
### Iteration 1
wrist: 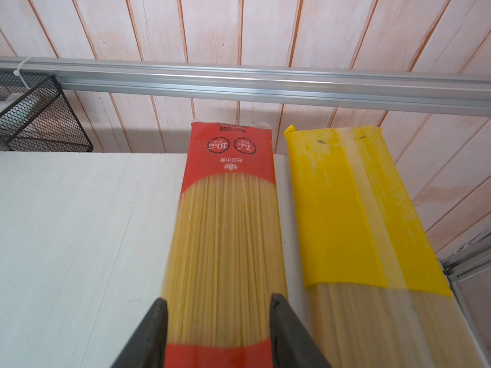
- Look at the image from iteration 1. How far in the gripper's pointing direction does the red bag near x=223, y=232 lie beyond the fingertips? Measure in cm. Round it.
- About 7 centimeters
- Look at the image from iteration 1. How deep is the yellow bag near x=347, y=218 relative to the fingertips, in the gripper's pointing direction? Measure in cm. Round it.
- About 7 centimeters

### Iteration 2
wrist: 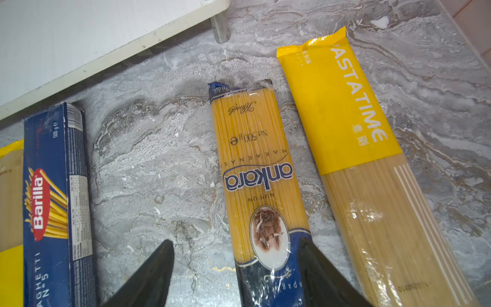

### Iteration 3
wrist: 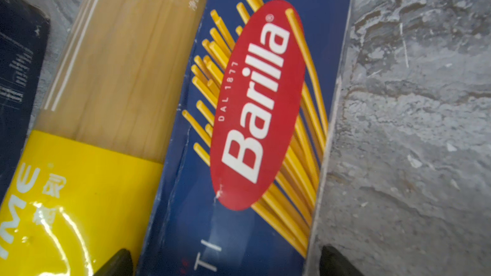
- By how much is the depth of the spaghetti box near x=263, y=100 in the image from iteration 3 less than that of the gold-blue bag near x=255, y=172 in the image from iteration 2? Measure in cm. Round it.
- 11 centimeters

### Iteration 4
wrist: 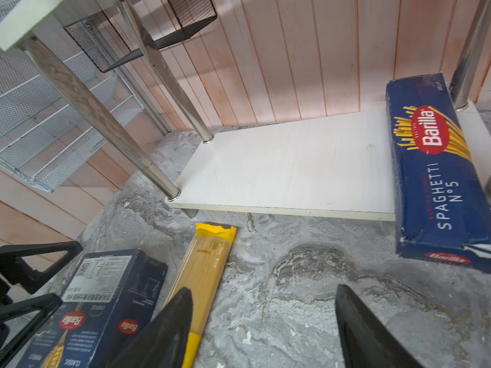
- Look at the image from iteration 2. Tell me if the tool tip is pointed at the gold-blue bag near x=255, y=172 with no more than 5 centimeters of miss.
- Yes
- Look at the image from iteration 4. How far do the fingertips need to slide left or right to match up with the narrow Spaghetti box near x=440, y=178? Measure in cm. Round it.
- Right by 17 centimeters
